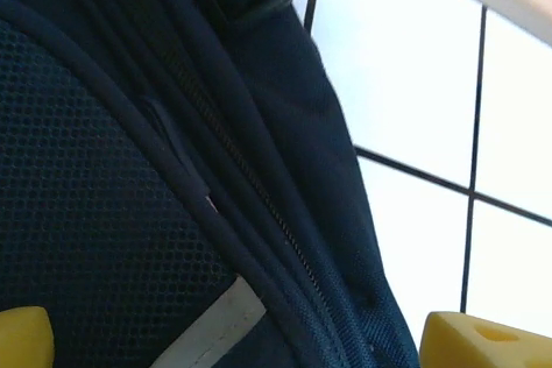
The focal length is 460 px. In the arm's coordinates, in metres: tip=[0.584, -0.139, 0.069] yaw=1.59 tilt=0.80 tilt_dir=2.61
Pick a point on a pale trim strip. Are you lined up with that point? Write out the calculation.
Pale trim strip: at (195, 353)
Where the gripper would land, going straight down: (238, 331)
Offset right in the image ≈ -0.010 m
Offset up in the image ≈ -0.003 m
Image right, in the arm's axes = (cos(yaw), sin(yaw)) = (cos(1.59), sin(1.59)) = (-0.019, 1.000)
Image up, in the arm's axes = (-sin(yaw), cos(yaw)) = (-1.000, -0.019)
Move = offset right × image right + offset up × image up = -0.010 × (-0.019, 1.000) + (-0.003) × (-1.000, -0.019) = (0.003, -0.010) m
Target = tip + move = (0.584, -0.139) + (0.003, -0.010) = (0.587, -0.149) m
Distance to move = √(0.003² + (-0.010)²) = 0.010 m
Lined up (within 0.02 m)? 0.010 < 0.02, so yes
